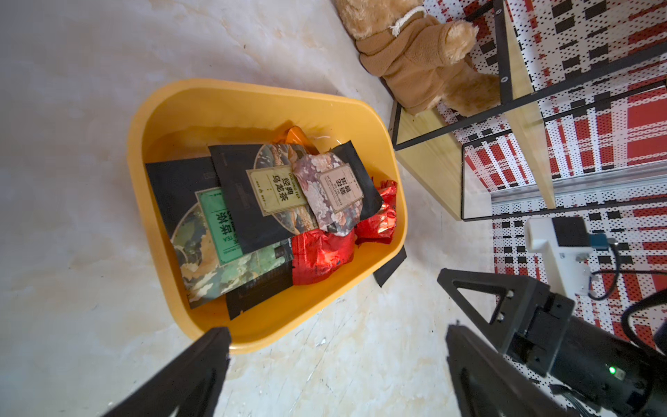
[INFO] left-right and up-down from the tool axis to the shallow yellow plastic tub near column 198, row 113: 10.2cm left, 6.7cm up
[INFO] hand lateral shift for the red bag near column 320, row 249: 1.4cm left
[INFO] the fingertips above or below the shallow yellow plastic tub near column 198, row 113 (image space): below
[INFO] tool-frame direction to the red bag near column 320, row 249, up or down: down
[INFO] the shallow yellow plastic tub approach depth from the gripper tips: 12.1cm
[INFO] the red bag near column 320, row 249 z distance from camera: 21.0cm
